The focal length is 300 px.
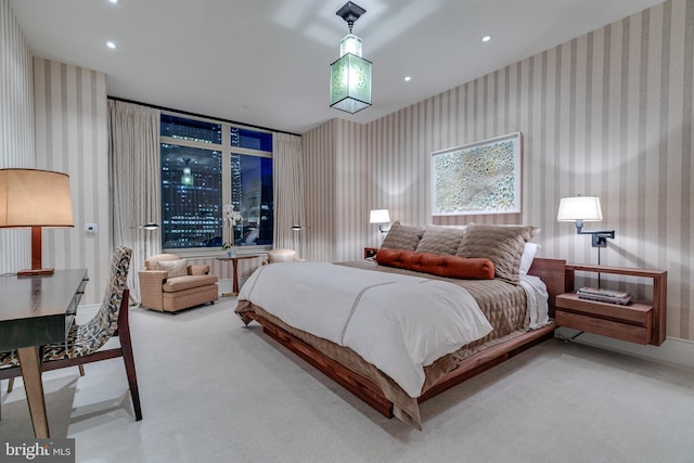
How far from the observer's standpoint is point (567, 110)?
3.13 m

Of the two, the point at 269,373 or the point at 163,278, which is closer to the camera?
the point at 269,373

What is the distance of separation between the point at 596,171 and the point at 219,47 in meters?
4.06

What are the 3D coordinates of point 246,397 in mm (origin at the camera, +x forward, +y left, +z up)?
(2047, 681, -1126)

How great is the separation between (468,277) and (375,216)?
229 cm

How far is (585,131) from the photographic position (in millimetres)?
3016

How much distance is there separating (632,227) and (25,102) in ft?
20.2

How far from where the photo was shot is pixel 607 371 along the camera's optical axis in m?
2.42

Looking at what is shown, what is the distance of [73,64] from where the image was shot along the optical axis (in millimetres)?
3662

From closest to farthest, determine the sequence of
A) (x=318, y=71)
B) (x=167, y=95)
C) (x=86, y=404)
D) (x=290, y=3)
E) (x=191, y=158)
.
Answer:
(x=86, y=404) → (x=290, y=3) → (x=318, y=71) → (x=167, y=95) → (x=191, y=158)

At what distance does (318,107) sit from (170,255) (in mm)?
3258

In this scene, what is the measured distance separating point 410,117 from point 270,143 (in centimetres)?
287

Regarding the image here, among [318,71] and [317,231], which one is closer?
[318,71]

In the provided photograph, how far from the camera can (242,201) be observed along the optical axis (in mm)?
5852

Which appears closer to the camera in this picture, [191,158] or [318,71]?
[318,71]

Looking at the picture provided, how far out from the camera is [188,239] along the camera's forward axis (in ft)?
17.3

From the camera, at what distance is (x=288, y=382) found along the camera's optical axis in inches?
88.4

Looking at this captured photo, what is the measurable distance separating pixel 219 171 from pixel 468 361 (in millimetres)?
5117

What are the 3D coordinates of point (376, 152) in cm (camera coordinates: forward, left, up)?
(542, -54, 142)

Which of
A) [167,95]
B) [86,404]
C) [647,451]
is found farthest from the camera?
[167,95]

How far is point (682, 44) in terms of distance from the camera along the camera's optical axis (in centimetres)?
250

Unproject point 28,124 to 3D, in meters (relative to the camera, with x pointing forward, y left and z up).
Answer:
(3.28, 3.47, 1.17)

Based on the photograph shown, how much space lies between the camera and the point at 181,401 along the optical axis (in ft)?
6.56
